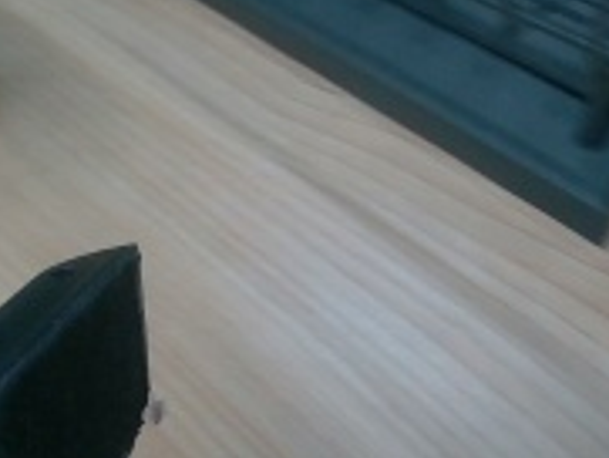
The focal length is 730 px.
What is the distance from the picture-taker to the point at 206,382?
0.187 metres

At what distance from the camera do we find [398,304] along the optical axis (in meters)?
0.197

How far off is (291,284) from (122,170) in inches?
2.94

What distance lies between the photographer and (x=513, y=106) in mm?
220

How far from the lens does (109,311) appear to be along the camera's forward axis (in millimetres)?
85

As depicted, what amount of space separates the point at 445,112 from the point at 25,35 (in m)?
0.175

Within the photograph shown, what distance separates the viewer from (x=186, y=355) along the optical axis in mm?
193

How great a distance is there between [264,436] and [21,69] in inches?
7.13

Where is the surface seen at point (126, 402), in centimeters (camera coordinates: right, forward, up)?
(-2.1, 9.0, -2.1)

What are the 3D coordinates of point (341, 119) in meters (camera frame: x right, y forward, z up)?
(0.013, 0.249, 0.037)

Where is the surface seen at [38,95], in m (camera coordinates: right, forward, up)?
(-0.095, 0.272, 0.048)

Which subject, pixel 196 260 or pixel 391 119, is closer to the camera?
pixel 196 260

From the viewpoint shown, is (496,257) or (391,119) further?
(391,119)

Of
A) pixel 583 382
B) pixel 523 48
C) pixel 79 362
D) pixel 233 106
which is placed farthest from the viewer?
pixel 233 106

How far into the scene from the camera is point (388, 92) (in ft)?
0.789

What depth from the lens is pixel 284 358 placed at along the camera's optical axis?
0.622ft

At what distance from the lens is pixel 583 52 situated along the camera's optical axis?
218 millimetres

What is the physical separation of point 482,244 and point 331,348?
0.055 meters

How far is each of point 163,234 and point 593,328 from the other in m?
0.126

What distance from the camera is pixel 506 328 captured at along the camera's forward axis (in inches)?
7.45

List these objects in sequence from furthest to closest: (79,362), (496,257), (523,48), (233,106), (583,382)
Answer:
(233,106), (523,48), (496,257), (583,382), (79,362)

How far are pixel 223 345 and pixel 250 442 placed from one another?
0.096ft

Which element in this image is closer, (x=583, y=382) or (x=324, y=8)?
(x=583, y=382)
